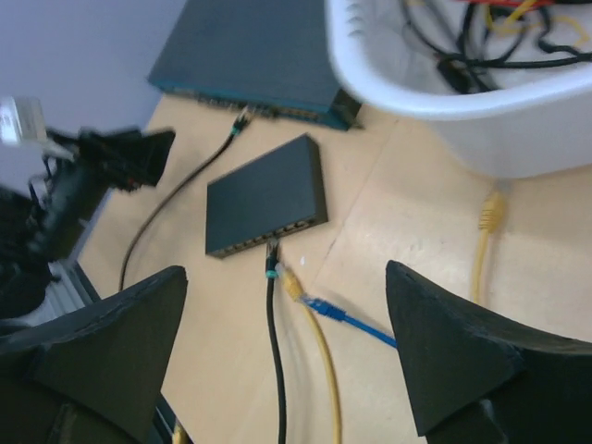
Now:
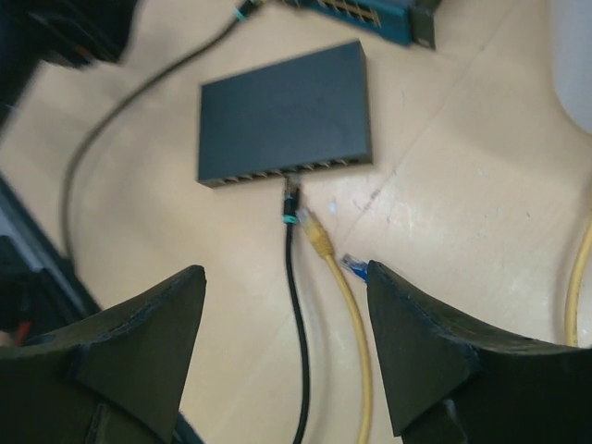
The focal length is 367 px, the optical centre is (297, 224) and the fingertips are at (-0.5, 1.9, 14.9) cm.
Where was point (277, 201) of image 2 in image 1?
[263, 262]
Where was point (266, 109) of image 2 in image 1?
[250, 193]
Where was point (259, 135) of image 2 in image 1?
[246, 213]
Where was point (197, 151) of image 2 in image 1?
[205, 232]
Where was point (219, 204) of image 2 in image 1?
[225, 272]
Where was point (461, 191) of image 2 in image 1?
[392, 232]
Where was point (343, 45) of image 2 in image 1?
[296, 139]
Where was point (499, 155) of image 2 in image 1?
[416, 200]
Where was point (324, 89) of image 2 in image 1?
[286, 172]
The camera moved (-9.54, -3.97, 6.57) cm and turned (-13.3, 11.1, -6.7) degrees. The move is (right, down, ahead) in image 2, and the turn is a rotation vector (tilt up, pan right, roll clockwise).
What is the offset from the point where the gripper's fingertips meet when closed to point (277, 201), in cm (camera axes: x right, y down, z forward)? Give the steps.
In image 1: (263, 262)
Lens distortion: small
Without the rotation = (263, 262) rotated by (13.3, -11.1, 6.7) degrees = (189, 167)
Parallax in x = 189 − 277 = -88 px
Pixels from centre = 189 − 297 = -108 px
Depth = (focal length × move right − pixels from centre × move ahead) / parallax = (367 × (-9.54) − (-108) × 6.57) / (-88) = (-3501.18 − (-709.56)) / (-88) = -2791.62 / (-88) = 31.7 cm
Right of the camera = (x − centre x) × depth / focal length = (277 − 297) × 31.7 / 367 = -1.7 cm
Down from the camera = (y − centre y) × depth / focal length = (201 − 224) × 31.7 / 367 = -2.0 cm
Offset = (right, down, depth) − fingertips = (-1.7, -2.0, 31.7) − (-0.5, 1.9, 14.9) = (-1.2, -3.9, 16.8) cm
Between the fingers? no
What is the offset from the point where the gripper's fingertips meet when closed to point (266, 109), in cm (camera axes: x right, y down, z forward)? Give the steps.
In image 1: (250, 193)
Lens distortion: small
Without the rotation = (250, 193) rotated by (13.3, -11.1, 6.7) degrees = (180, 90)
Parallax in x = 180 − 266 = -86 px
Pixels from centre = 180 − 297 = -117 px
Depth = (focal length × move right − pixels from centre × move ahead) / parallax = (367 × (-9.54) − (-117) × 6.57) / (-86) = (-3501.18 − (-768.69)) / (-86) = -2732.49 / (-86) = 31.8 cm
Right of the camera = (x − centre x) × depth / focal length = (266 − 297) × 31.8 / 367 = -2.7 cm
Down from the camera = (y − centre y) × depth / focal length = (109 − 224) × 31.8 / 367 = -10.0 cm
Offset = (right, down, depth) − fingertips = (-2.7, -10.0, 31.8) − (-0.5, 1.9, 14.9) = (-2.2, -11.9, 16.9) cm
Between the fingers? no
